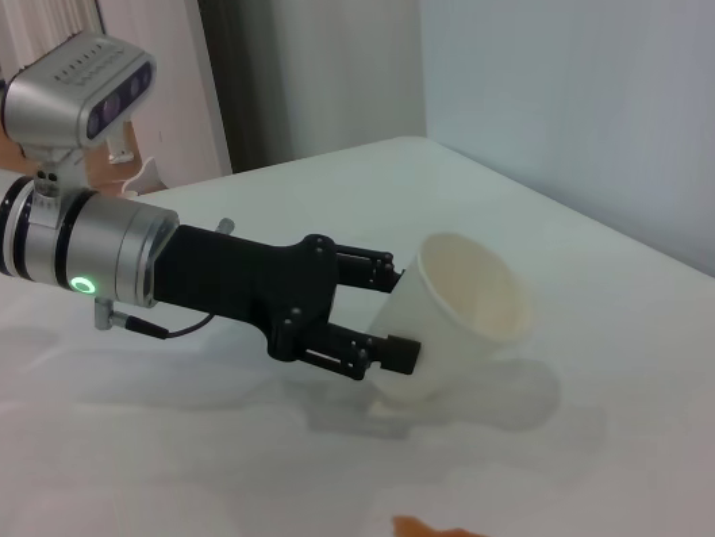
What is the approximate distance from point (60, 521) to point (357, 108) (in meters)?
1.053

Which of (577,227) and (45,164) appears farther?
(577,227)

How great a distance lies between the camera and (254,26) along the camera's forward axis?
177.5 centimetres

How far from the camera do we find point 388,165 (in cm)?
86.6

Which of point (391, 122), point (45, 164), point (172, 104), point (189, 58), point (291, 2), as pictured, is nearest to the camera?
point (45, 164)

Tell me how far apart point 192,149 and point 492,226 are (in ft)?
4.968

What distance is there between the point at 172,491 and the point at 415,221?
1.204ft

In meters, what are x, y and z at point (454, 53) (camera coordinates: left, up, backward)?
(-0.102, 0.226, -0.854)

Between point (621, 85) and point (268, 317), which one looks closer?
point (268, 317)

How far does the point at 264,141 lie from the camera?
194.1 centimetres

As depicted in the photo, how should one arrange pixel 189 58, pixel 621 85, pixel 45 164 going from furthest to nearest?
pixel 189 58
pixel 621 85
pixel 45 164

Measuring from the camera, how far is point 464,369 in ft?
1.461

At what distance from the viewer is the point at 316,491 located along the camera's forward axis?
16.82 inches

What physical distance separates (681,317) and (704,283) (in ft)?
0.182

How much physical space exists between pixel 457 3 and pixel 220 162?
1196 mm

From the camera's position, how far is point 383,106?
51.00 inches

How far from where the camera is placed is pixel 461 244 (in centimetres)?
46.5

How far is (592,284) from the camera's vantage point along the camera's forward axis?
601 mm

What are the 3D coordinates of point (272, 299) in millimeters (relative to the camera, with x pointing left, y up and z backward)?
(44, -16, -428)

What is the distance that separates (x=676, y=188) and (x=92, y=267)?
1.403 ft

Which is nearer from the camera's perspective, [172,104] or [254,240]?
[254,240]

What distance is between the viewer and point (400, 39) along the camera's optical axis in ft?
3.899

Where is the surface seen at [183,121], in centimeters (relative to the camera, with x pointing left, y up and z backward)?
(44.3, 37.5, -209.4)
